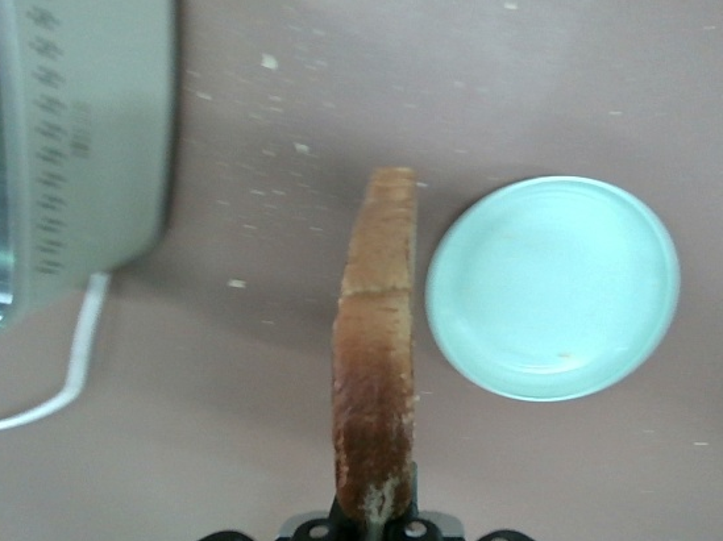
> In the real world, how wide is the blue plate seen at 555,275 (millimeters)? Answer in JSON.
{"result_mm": 201}
